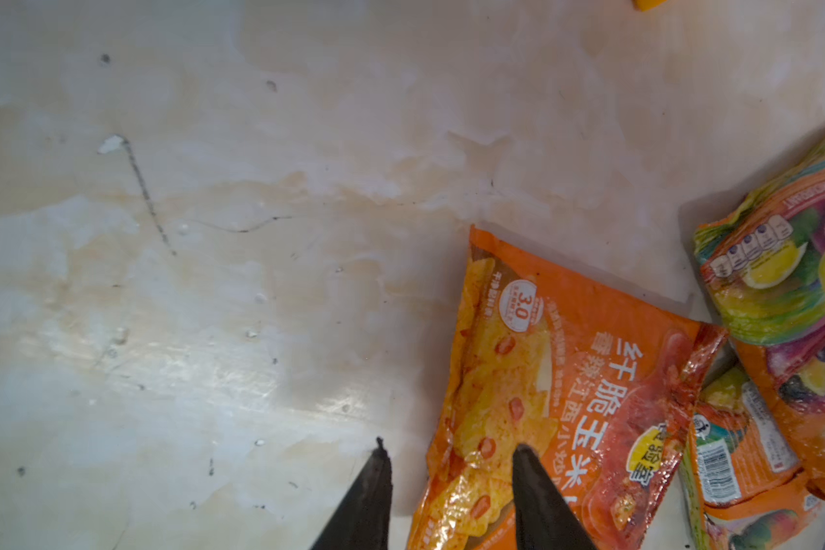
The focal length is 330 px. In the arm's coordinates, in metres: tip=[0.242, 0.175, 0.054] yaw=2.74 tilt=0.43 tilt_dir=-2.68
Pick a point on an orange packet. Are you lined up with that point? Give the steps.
Orange packet: pixel (552, 364)
Spot straight below the gripper: (414, 388)
Gap right in the picture ~ 0.056 m
Gap up in the picture ~ 0.010 m
Picture right, in the arm's axes = (cos(yaw), sin(yaw)) = (cos(2.74), sin(2.74)) = (-0.920, 0.391)
Picture up, in the arm's axes = (-sin(yaw), cos(yaw)) = (-0.391, -0.920)
Move = gap right * picture right + gap up * picture up = 0.056 * (-0.920, 0.391) + 0.010 * (-0.391, -0.920) = (-0.055, 0.013) m
Goal = tip + move = (0.242, 0.175) + (-0.055, 0.013) = (0.187, 0.188) m
Distance to move = sqrt((-0.055)**2 + 0.013**2) = 0.057 m
Lined up (within 0.02 m)? 0.057 >= 0.02, so no
